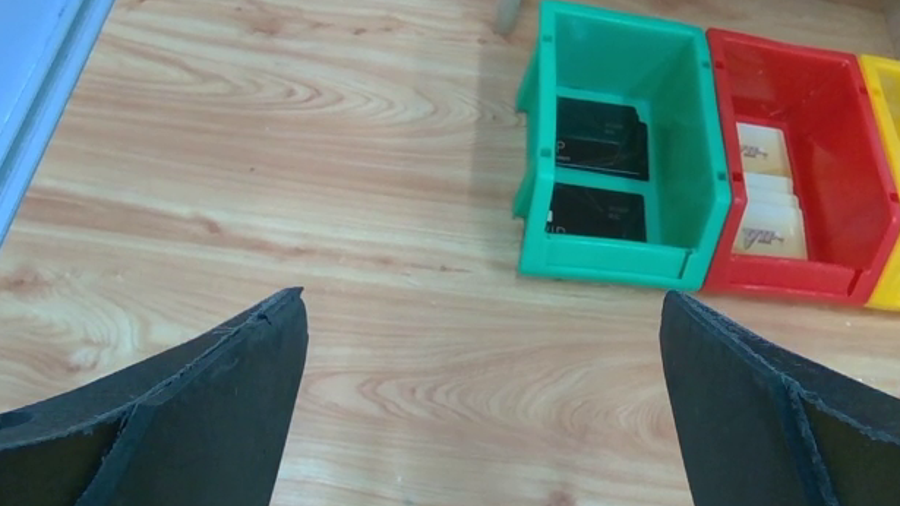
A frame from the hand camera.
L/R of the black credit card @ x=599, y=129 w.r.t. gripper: right
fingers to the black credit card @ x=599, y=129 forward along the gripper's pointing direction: 278 mm
